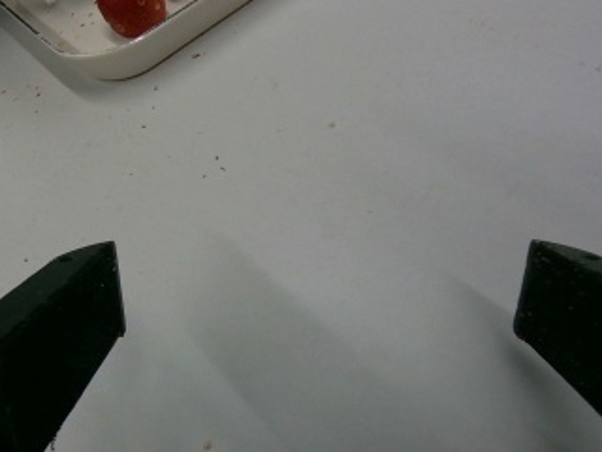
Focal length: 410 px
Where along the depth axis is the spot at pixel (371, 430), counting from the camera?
Roughly 98 mm.
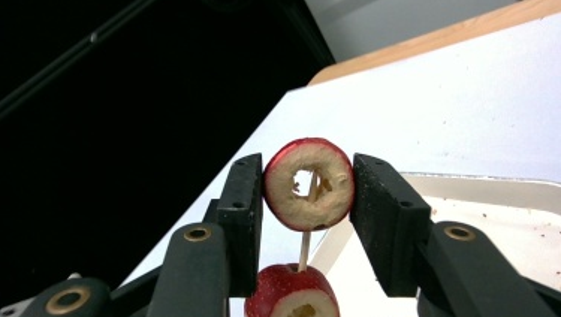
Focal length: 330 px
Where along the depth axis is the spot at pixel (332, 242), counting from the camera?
Roughly 249 mm.
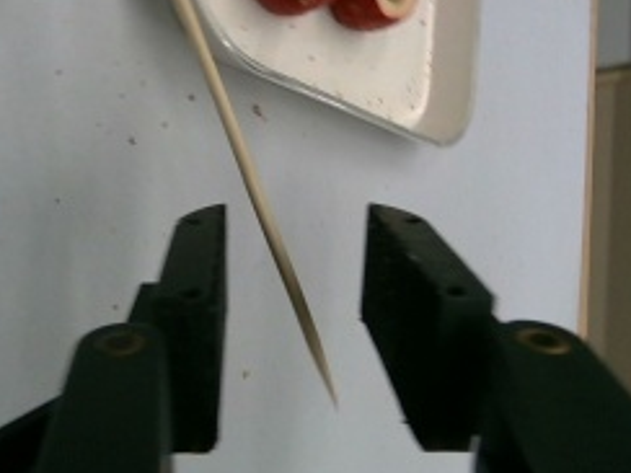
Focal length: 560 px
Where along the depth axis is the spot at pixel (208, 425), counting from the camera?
Roughly 76 mm.
